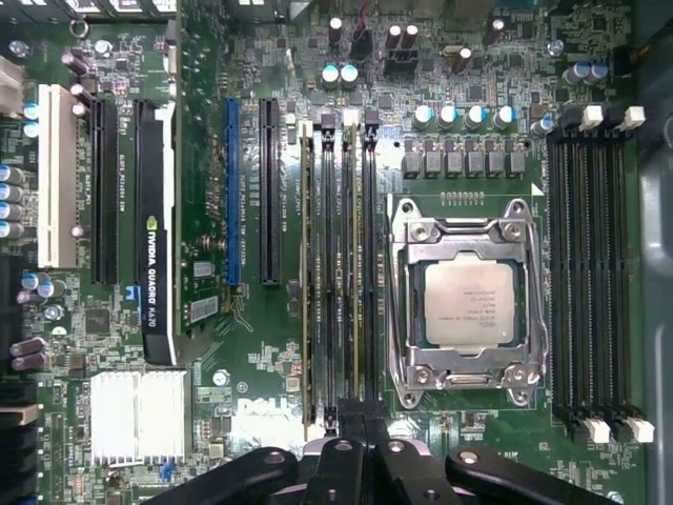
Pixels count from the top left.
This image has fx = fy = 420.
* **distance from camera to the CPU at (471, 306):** 20 centimetres
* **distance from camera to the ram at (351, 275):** 21 centimetres
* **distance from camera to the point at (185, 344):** 15 centimetres
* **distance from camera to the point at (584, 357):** 20 centimetres
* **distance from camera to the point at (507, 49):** 21 centimetres
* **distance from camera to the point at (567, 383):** 20 centimetres
